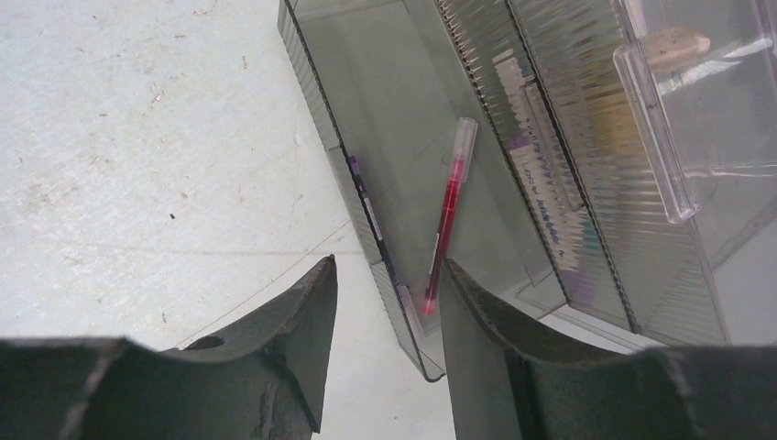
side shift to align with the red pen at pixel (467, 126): 2.2 inches right
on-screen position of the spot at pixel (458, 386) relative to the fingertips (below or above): below
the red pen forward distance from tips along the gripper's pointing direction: 5.7 inches
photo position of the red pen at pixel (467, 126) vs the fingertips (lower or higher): higher
